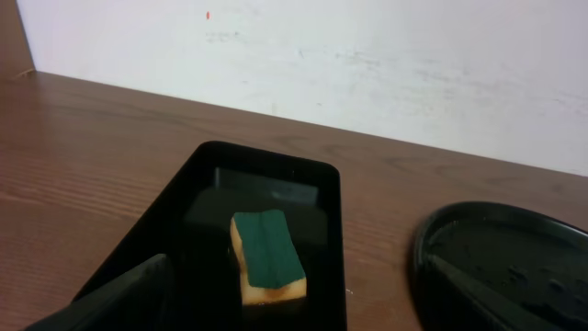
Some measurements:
Of the pair the sponge @ (272, 275) and the small rectangular black tray @ (233, 178), the one farther out is the small rectangular black tray.
A ruler laid along the sponge @ (272, 275) would read about 87 millimeters.
The real width of the sponge @ (272, 275) is roughly 52 millimeters.
Between the sponge @ (272, 275) and the small rectangular black tray @ (233, 178), the distance is 180 millimeters.
